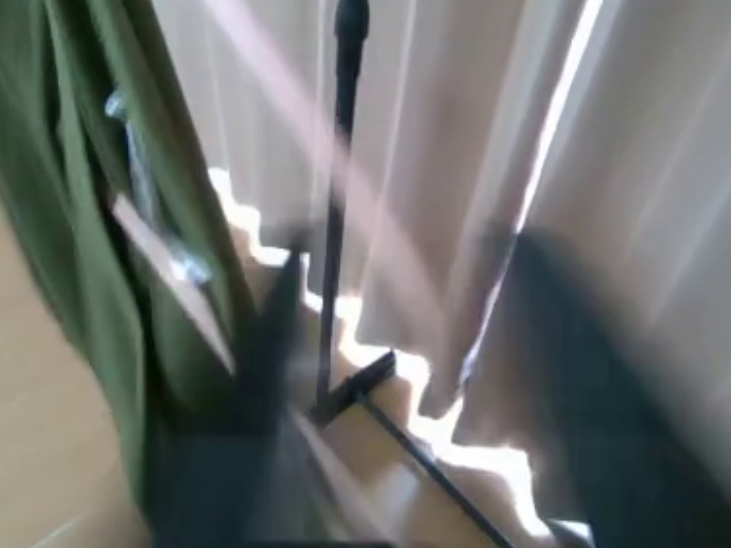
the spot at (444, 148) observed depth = 80.7 cm.
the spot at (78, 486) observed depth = 112.1 cm.
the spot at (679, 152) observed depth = 58.4 cm.
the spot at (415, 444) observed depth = 114.3 cm.
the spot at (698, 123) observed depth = 55.4 cm.
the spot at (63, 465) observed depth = 114.3 cm.
